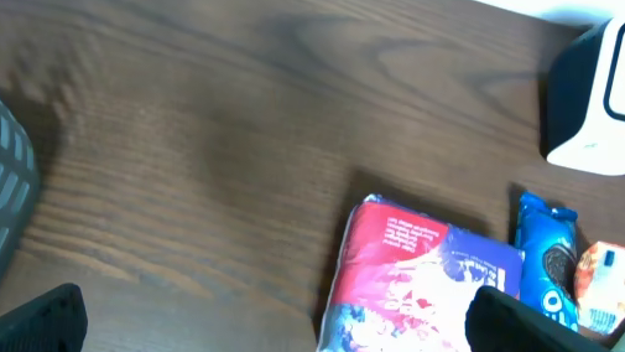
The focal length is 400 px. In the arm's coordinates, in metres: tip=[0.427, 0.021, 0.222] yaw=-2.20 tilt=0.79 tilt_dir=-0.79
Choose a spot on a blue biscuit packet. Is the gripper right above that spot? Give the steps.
Blue biscuit packet: at (547, 231)
Spot straight below the gripper: (225, 300)
Gap right in the picture ≈ 0.264 m
Gap up in the picture ≈ 0.056 m
Picture right, in the arm's axes = (cos(yaw), sin(yaw)) = (cos(-2.20), sin(-2.20)) = (-0.589, -0.808)
Picture up, in the arm's axes = (-sin(yaw), cos(yaw)) = (0.808, -0.589)
Move = gap right * picture right + gap up * picture up = 0.264 * (-0.589, -0.808) + 0.056 * (0.808, -0.589) = (-0.110, -0.246) m
Target = tip + move = (0.427, 0.021) + (-0.110, -0.246) = (0.317, -0.225) m
Length of the move = sqrt((-0.110)^2 + (-0.246)^2) = 0.269 m
Lined up (within 0.02 m)? 0.269 >= 0.02, so no
